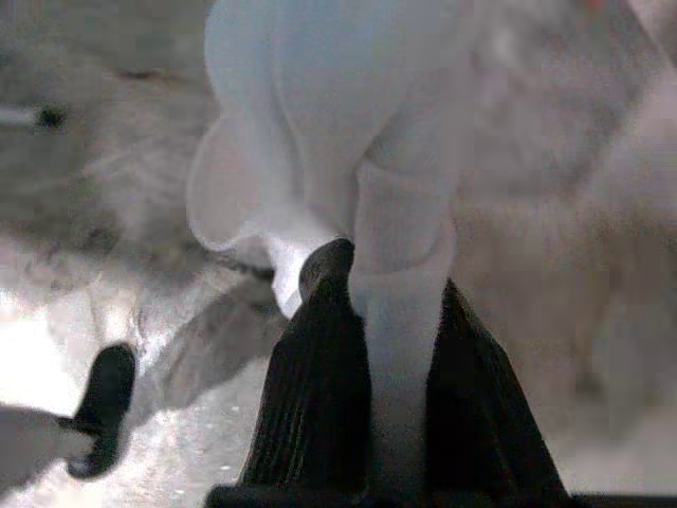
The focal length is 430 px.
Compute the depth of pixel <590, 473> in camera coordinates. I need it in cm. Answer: 61.6 cm
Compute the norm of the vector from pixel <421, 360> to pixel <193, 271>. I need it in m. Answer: 0.658 m
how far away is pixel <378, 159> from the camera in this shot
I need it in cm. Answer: 6.3 cm
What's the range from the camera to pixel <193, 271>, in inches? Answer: 26.4 in
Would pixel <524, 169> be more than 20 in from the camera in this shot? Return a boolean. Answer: true
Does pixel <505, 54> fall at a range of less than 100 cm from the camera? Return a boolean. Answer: true
